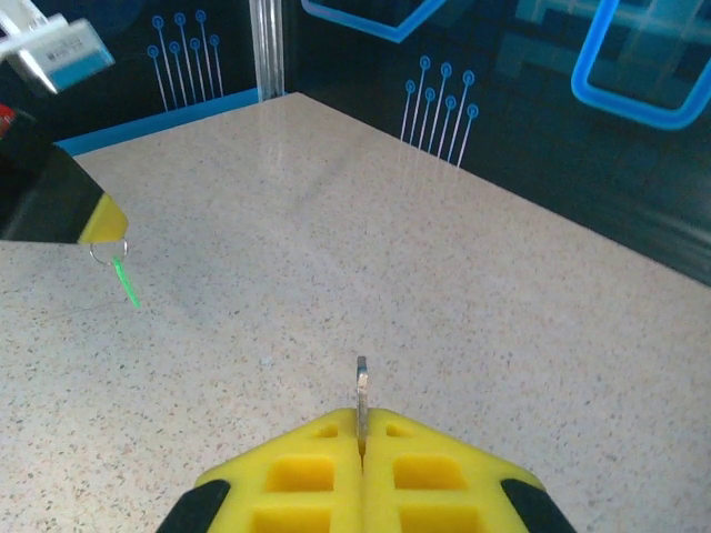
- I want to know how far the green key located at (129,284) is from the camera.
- 427 mm
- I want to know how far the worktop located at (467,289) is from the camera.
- 455 mm
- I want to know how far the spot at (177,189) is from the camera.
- 556 mm
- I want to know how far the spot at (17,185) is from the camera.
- 229 mm
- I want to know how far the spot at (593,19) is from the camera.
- 454 mm
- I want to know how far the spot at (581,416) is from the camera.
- 353 mm
